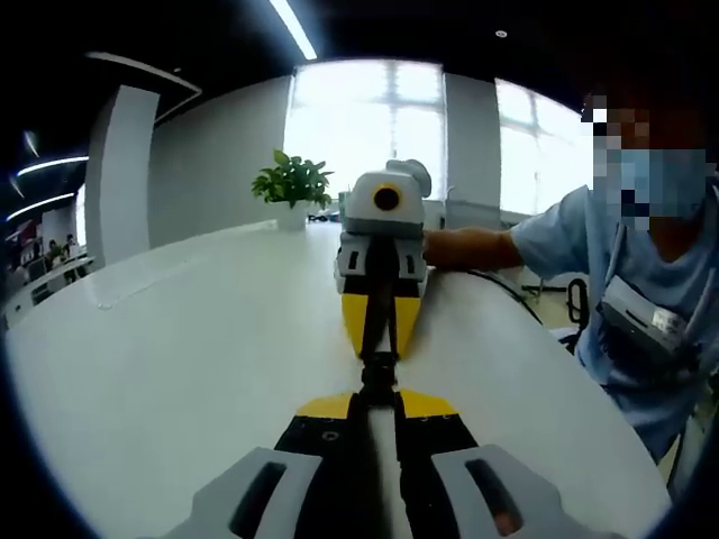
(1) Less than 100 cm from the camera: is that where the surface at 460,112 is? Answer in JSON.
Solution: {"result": false}
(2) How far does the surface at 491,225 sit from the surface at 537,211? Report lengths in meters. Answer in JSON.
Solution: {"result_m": 1.392}
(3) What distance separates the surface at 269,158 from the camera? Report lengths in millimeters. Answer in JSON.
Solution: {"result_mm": 2170}
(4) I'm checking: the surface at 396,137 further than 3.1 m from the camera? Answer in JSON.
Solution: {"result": false}
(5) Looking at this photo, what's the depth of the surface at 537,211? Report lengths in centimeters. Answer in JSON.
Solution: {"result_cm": 217.7}
